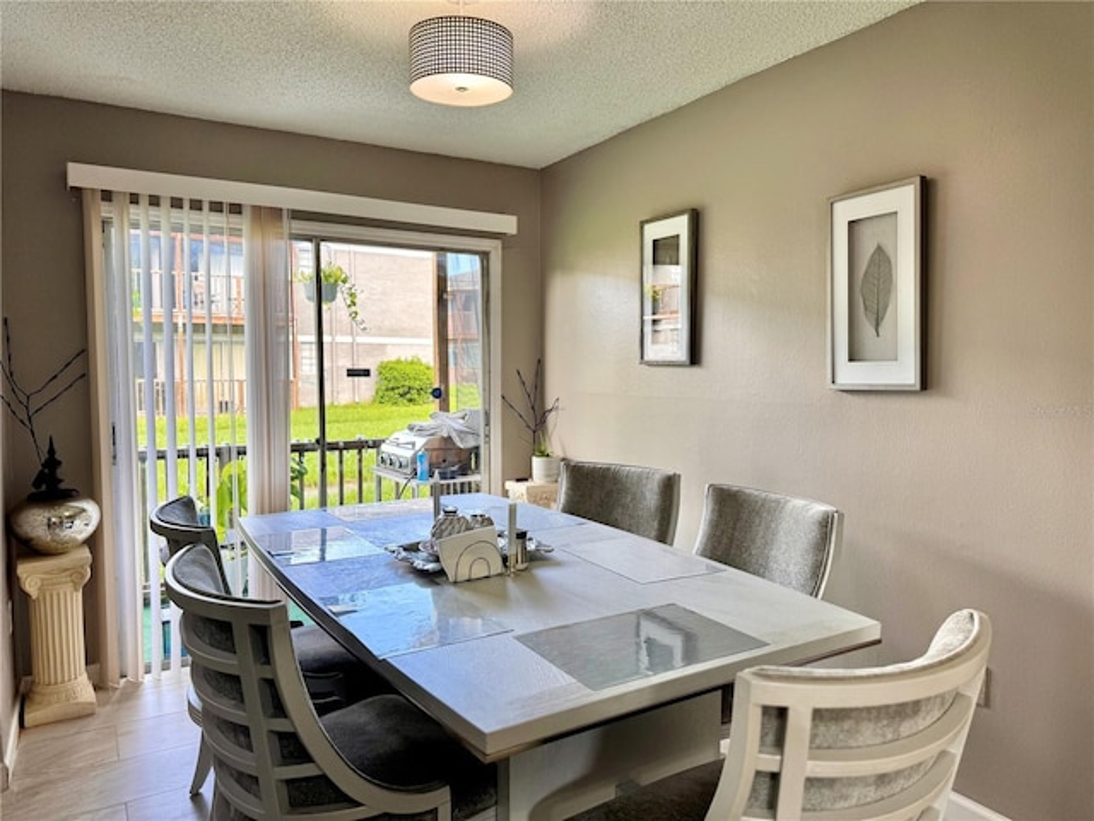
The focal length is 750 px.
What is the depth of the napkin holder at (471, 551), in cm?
194.4
